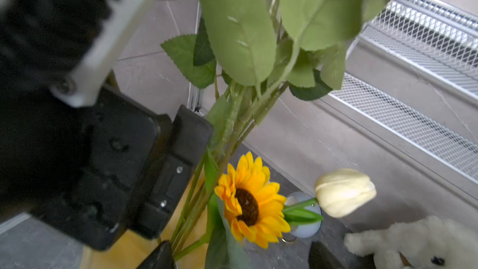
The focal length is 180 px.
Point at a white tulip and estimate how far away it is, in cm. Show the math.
Position in the image: (345, 188)
Edges: (319, 204), (366, 175)
Size in pixels = √((366 − 319)² + (204 − 175)²) = 55 px
Physical size ≈ 4.7 cm
Distance = focal length × physical size / size in pixels = 180 × 4.7 / 55 = 15.4 cm
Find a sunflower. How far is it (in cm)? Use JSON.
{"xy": [251, 198], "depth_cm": 15.5}
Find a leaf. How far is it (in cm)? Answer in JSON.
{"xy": [242, 38], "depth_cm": 8.3}
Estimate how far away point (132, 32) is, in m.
0.065
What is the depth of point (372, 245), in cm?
41.4
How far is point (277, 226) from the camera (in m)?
0.144
